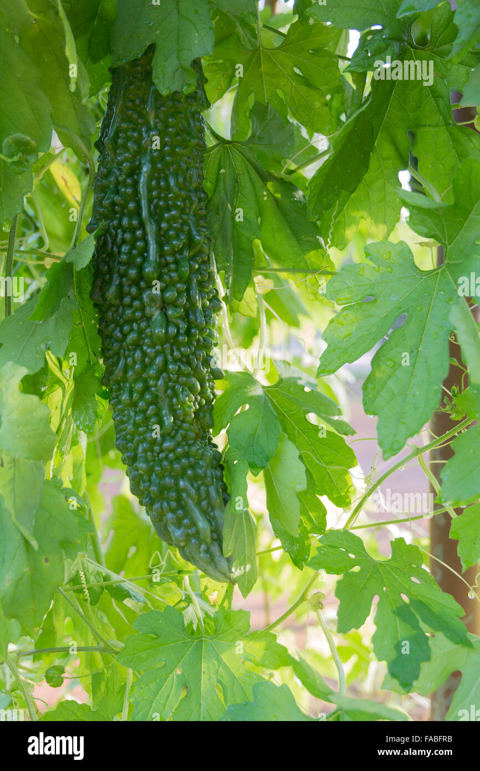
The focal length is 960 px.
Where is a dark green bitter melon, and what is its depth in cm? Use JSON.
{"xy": [161, 309], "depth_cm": 45.8}
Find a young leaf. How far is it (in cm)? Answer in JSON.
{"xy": [404, 346], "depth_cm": 39.9}
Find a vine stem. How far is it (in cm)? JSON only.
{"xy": [401, 464], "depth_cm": 48.4}
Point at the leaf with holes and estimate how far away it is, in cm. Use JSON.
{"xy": [195, 664], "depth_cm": 46.0}
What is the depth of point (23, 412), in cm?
38.8
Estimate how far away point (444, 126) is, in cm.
46.6
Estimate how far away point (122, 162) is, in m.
0.460
